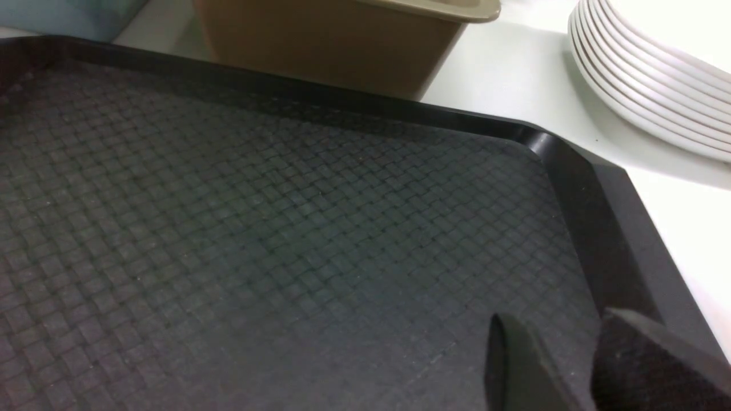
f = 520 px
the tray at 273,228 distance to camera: 280mm
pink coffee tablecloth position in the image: no pink coffee tablecloth visible
